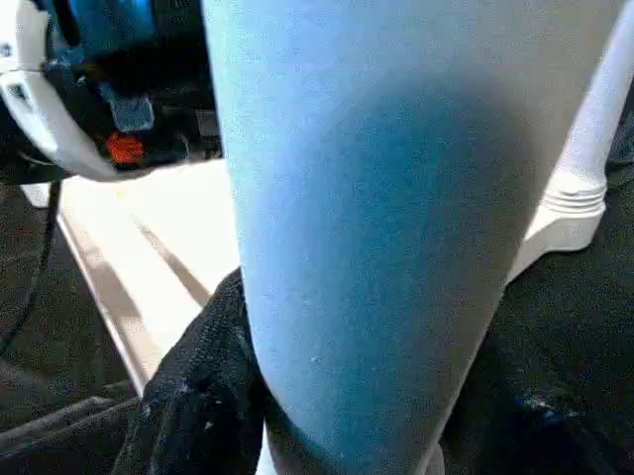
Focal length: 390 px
Operator: What depth would a depth sensor at the camera report for the point at (439, 84), in millimetres?
Robot: 36
Operator: How far does the camera sit from the point at (417, 42), in millimetres?
Robot: 34
Operator: i need the depth for the point at (406, 91)
Answer in millimetres.
Robot: 36
Operator: What depth would a depth sensor at the camera report for the point at (412, 139), in millimetres?
Robot: 39
Operator: What depth would a depth sensor at the camera report for the point at (406, 84), in millimetres?
Robot: 36
Operator: Which one is closer to the lens, the point at (356, 455) or the point at (369, 46), in this image?
Robot: point at (369, 46)
Operator: Not the pixel distance, the real one: how far is the point at (412, 139) from the point at (417, 42), in millimetres?
Robot: 9
